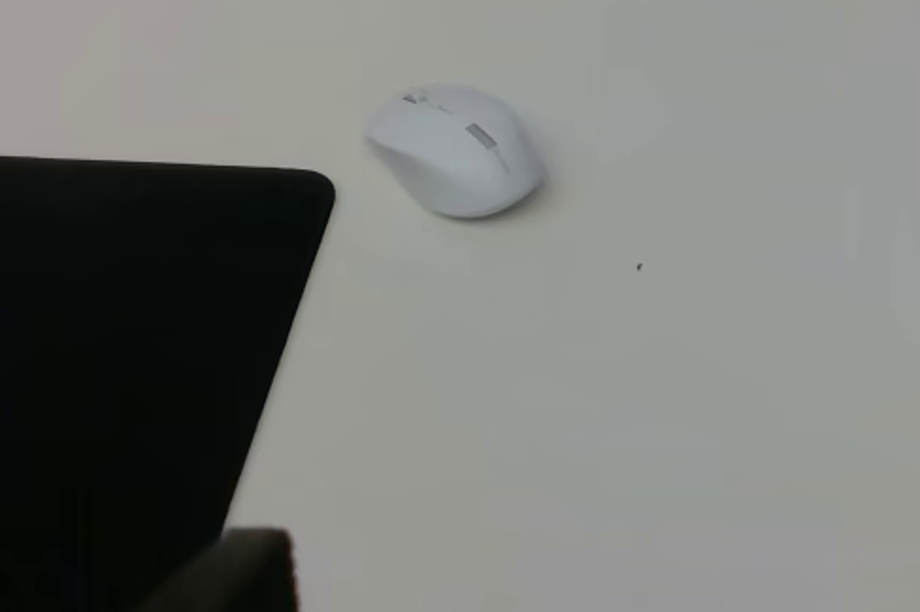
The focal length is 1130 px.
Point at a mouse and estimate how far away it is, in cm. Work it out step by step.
Position in the image: (459, 149)
Endpoints: (408, 189), (509, 108)
Apparent span = sqrt((509 - 408)^2 + (189 - 108)^2) = 129 px
Real span: about 6.0 cm
Depth = focal length * real span / apparent span = 1130 * 6.0 / 129 = 52.6 cm
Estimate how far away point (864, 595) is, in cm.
39.2
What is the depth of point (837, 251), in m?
0.504
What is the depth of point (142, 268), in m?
0.497
